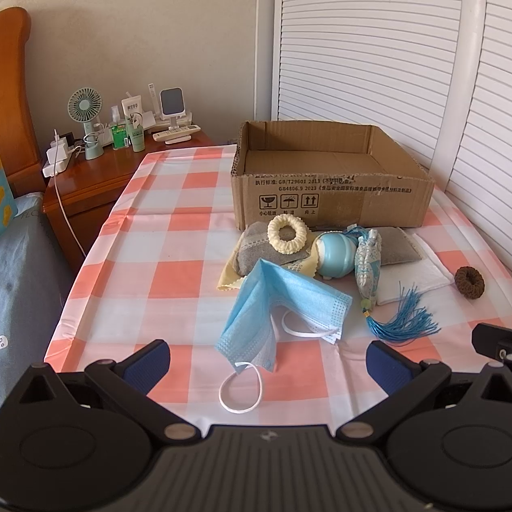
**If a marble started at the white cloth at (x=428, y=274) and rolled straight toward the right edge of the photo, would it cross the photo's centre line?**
no

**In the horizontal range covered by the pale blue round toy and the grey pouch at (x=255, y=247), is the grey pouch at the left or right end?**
left

